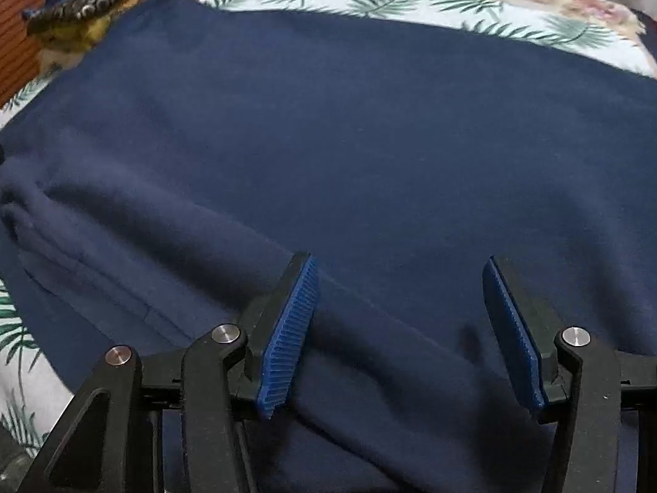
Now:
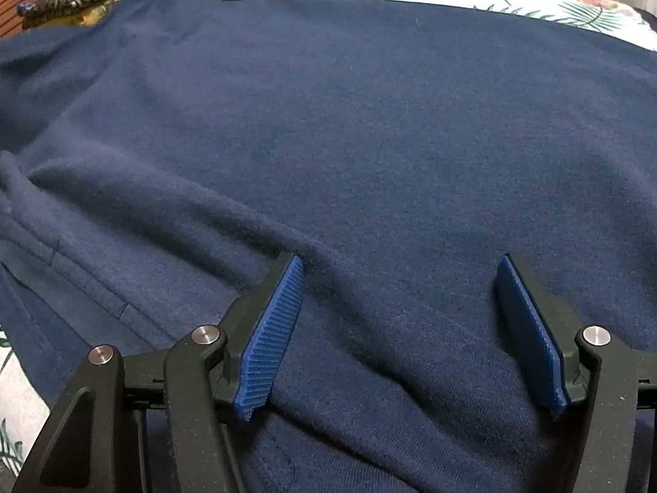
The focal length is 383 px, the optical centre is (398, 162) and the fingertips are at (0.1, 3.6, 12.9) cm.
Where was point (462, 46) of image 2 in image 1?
[447, 68]
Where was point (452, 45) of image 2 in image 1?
[438, 68]
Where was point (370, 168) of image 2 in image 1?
[358, 190]
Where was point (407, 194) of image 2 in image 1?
[390, 215]
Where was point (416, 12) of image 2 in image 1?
[406, 32]
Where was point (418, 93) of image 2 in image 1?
[404, 116]
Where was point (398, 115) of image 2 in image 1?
[386, 138]
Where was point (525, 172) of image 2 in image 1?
[496, 197]
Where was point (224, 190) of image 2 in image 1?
[228, 209]
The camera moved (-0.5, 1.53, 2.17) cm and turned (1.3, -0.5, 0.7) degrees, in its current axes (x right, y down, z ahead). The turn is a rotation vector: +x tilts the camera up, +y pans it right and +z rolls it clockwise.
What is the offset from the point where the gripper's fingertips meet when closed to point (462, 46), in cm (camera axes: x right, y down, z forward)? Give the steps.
Match in image 1: (447, 68)
Lens distortion: too large to triangulate
Depth by eye ≈ 22.6 cm
Right of the camera ≈ 3.9 cm
Down from the camera ≈ -7.2 cm
From the fingertips = (right, down, depth) - fingertips = (3.9, -7.2, 22.6) - (0.1, 3.6, 12.9) = (3.8, -10.8, 9.7) cm
Is that point where the fingertips would close? no
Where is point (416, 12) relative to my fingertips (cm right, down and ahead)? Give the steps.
Match in image 1: (406, 32)
Lens distortion: too large to triangulate
Depth by eye ≈ 27.1 cm
Right of the camera ≈ 1.4 cm
Down from the camera ≈ -11.3 cm
From the fingertips = (right, down, depth) - fingertips = (1.4, -11.3, 27.1) - (0.1, 3.6, 12.9) = (1.3, -14.9, 14.2) cm
Is that point where the fingertips would close? no
